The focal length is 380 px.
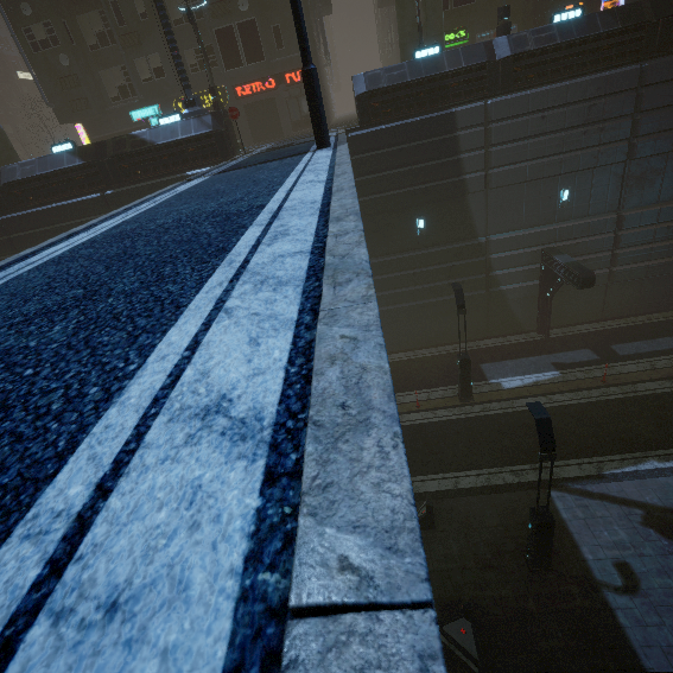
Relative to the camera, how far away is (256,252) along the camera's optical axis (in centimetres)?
296

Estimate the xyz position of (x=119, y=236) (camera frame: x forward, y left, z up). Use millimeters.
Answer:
(4917, 2903, 1338)

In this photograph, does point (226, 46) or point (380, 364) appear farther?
point (226, 46)

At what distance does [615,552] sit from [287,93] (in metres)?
29.0

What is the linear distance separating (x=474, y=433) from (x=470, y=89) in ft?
48.4

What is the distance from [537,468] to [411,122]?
48.6 ft

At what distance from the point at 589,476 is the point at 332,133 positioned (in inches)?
665

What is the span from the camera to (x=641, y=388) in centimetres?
1682

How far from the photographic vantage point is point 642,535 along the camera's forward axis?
12.0m

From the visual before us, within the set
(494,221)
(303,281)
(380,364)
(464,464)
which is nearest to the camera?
(380,364)

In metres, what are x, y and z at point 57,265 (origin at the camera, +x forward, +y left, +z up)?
(4.14, 3.15, 0.81)

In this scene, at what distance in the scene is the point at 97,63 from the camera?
24214 millimetres

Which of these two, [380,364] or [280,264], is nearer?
[380,364]

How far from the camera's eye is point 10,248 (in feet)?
63.1

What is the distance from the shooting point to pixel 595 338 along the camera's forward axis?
2017 centimetres

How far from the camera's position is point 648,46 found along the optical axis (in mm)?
15287

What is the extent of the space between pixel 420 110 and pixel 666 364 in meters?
15.9

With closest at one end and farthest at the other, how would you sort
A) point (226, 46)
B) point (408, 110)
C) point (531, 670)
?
point (531, 670) → point (408, 110) → point (226, 46)

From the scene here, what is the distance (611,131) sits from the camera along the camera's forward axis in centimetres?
1639

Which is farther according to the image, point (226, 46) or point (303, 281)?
point (226, 46)

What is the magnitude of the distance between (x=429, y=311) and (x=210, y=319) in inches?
781

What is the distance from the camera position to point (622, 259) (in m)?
19.4

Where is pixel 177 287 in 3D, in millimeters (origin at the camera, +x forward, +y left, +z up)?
(2604, 1115, 345)
